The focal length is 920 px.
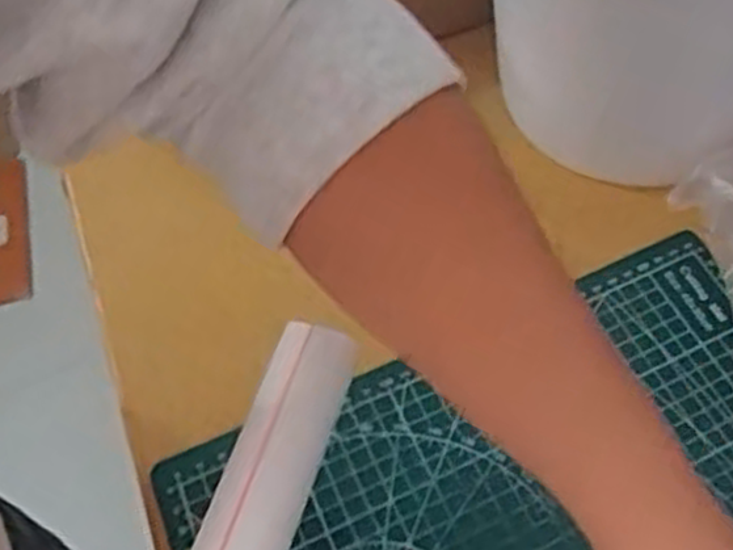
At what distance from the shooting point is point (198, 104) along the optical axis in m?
0.282

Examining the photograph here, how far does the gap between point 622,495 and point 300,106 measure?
15.1 centimetres

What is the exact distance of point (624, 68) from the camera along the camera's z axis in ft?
1.462

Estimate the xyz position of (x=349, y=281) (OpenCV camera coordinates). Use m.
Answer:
(-0.004, 0.002, 0.306)

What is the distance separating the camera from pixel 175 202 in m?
0.508

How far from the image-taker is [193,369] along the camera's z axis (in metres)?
0.484

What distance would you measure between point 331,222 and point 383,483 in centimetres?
17.5

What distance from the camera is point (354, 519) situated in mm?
426

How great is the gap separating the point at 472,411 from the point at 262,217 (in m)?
0.091

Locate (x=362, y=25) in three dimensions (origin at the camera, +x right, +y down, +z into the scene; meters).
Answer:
(-0.001, -0.077, 0.282)

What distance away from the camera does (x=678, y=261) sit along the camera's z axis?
0.478 meters

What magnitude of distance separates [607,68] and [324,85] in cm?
23.2

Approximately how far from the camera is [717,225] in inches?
17.81

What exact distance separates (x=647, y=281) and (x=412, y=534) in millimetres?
175

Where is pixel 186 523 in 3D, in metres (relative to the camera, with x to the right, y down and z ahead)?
(-0.074, 0.105, 0.437)

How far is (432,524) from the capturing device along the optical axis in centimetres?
42.1

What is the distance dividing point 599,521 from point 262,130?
15.8 cm

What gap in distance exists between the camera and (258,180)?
0.965ft
